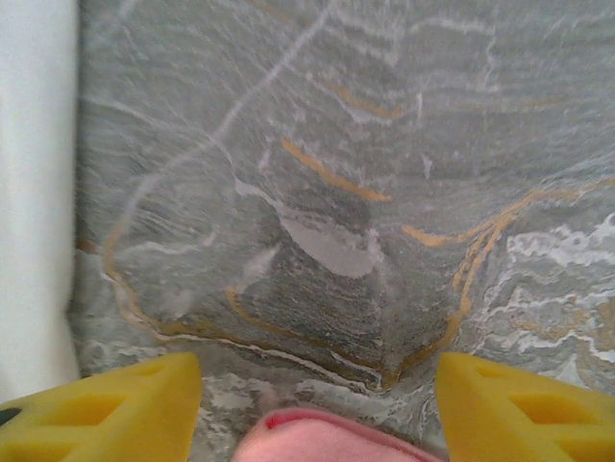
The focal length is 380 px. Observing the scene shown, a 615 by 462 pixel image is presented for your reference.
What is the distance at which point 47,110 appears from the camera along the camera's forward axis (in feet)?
0.300

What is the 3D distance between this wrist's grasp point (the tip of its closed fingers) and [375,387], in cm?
1.8

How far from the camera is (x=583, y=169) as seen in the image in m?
0.099

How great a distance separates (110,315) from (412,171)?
8.9 centimetres

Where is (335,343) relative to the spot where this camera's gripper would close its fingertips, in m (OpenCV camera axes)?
(0.005, -0.006, 0.007)

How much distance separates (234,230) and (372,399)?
0.058 meters

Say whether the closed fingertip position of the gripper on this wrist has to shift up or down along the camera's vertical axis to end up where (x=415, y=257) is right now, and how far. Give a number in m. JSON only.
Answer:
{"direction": "up", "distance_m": 0.028}

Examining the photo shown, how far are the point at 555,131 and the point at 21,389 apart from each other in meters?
0.150

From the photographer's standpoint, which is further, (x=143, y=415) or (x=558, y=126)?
(x=558, y=126)

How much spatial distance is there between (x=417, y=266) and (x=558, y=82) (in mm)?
61

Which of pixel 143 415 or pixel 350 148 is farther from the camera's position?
pixel 350 148

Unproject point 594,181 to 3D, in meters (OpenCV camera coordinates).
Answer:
(0.075, -0.013, 0.099)

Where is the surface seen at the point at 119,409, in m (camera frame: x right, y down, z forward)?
(-0.033, 0.031, 0.064)

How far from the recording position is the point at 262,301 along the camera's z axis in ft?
0.326

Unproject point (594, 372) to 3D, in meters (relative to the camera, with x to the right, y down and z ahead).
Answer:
(0.075, 0.038, 0.099)

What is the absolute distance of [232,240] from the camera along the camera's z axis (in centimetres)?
9.9

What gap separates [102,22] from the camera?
99mm

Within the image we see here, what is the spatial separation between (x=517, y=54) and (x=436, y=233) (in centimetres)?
5.2

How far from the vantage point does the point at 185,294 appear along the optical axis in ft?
0.327

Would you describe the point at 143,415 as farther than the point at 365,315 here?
No

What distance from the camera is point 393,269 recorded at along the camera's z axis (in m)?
0.099

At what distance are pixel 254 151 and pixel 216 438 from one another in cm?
7.7

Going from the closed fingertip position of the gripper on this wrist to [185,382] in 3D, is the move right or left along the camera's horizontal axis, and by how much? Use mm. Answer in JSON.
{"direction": "left", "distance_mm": 30}

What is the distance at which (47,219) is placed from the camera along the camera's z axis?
0.091m

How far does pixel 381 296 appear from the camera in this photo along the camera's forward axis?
99mm
